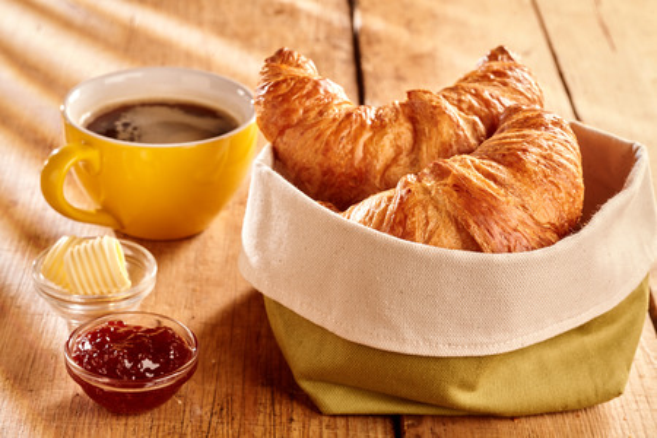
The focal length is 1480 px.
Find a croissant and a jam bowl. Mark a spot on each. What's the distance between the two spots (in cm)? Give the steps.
Croissant: at (383, 132), depth: about 74.5 cm
Jam bowl: at (132, 359), depth: about 70.3 cm
Offset in the image plane: about 16.4 cm
Depth offset = 74.5 - 70.3 = 4.2 cm
Total distance = sqrt(offset in the image plane^2 + depth offset^2) = sqrt(16.4^2 + 4.2^2) = 16.9 cm
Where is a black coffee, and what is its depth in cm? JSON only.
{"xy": [162, 123], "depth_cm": 83.3}
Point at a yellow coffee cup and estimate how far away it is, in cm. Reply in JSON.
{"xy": [151, 167], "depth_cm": 79.5}
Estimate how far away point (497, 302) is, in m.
0.679
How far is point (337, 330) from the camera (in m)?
0.695
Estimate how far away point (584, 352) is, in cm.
72.3
